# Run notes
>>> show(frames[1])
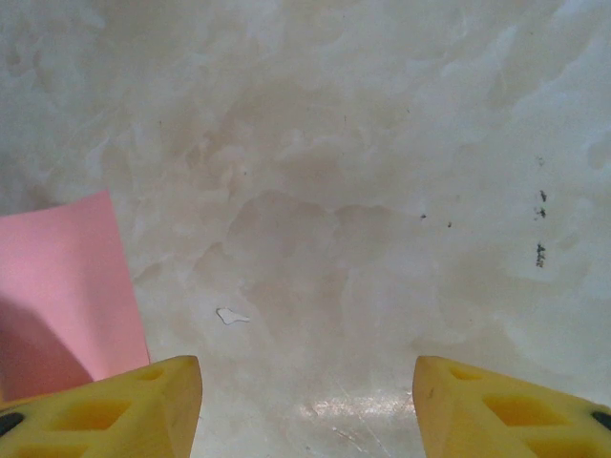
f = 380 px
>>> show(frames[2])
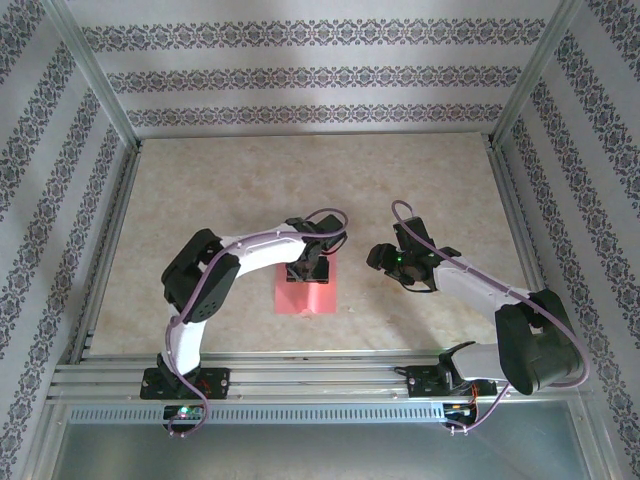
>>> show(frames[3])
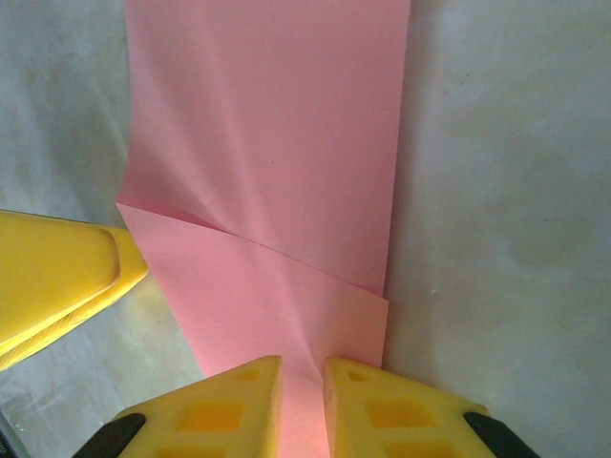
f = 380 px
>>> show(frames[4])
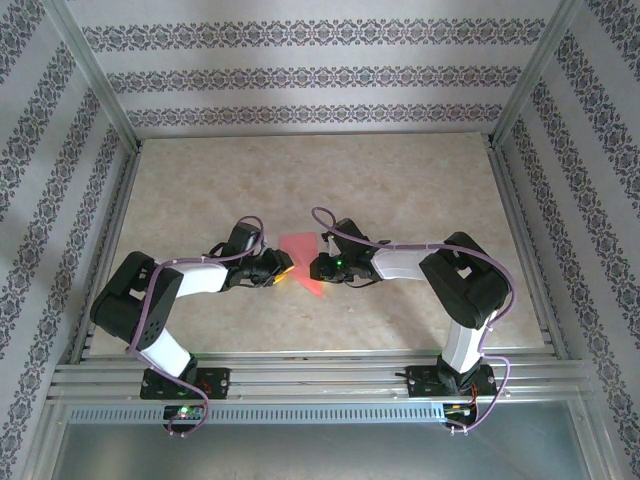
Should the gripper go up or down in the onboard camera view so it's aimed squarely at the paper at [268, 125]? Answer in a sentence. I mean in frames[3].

It has to go up to point at the paper at [268, 125].

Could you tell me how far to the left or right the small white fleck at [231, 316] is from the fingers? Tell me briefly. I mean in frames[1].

About 3.1 centimetres left.

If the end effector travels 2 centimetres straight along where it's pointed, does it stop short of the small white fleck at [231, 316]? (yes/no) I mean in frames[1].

yes

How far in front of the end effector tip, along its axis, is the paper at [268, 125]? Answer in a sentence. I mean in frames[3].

The paper at [268, 125] is 2.8 centimetres ahead.

